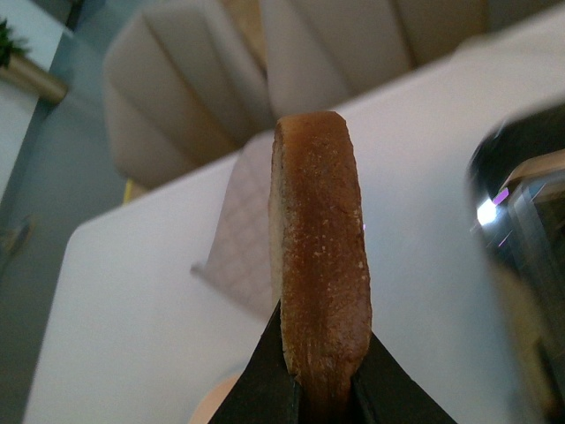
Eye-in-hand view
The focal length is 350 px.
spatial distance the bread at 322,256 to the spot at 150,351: 57.8 cm
